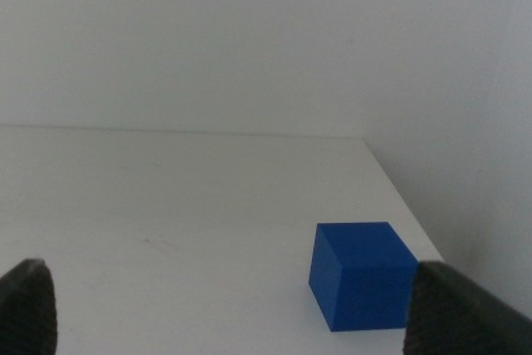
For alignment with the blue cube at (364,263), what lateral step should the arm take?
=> 9.0 cm to the right.
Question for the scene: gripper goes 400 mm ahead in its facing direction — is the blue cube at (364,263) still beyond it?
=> No.
